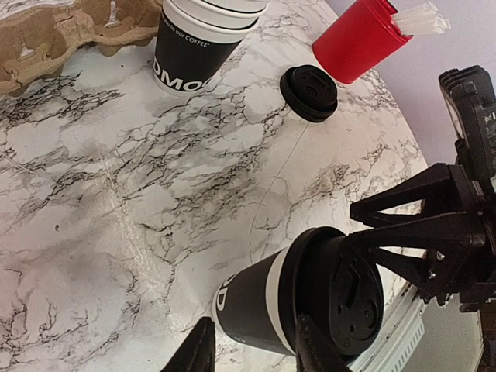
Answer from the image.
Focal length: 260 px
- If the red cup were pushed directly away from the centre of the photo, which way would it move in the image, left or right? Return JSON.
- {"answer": "right"}
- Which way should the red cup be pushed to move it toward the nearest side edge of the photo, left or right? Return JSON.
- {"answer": "right"}
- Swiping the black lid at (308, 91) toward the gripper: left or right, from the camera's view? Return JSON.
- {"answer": "left"}
